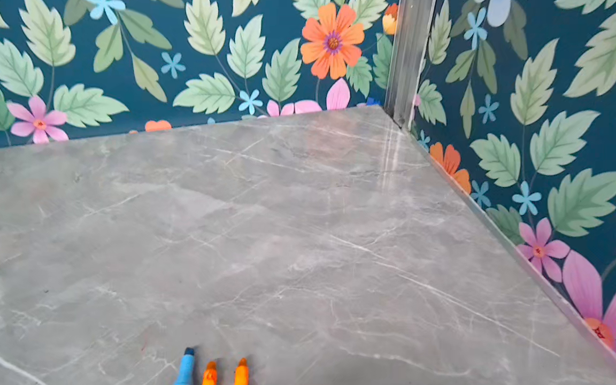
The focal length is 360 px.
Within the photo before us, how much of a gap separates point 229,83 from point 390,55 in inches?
8.90

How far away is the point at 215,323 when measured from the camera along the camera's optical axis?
0.811 feet

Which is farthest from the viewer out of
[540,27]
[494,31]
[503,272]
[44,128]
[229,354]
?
[44,128]

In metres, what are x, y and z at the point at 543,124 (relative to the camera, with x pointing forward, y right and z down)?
(0.335, 0.219, -0.057)

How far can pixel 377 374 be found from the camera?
21.9cm

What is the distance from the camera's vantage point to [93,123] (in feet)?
1.55

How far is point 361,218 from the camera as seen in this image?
0.34m

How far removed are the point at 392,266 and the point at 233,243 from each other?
13.6 centimetres

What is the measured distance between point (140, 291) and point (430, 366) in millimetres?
213

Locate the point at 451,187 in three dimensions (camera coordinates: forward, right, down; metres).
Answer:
(0.371, 0.149, -0.003)

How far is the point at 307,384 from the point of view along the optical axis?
213 mm

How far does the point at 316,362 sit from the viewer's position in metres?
0.22

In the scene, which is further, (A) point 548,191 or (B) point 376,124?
(B) point 376,124

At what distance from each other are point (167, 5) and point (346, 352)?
401 mm

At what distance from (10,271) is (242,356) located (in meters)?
0.20

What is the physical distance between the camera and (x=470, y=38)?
1.367 ft

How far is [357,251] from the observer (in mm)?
304

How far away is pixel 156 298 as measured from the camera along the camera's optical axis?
265 mm

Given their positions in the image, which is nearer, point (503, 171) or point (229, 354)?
point (229, 354)

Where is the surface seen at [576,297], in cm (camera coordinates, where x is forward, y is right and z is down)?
(31.6, 24.6, 9.1)

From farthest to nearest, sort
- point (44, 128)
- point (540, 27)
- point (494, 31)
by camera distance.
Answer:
point (44, 128)
point (494, 31)
point (540, 27)

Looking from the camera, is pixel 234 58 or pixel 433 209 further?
pixel 234 58

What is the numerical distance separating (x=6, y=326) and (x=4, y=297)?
0.03 meters
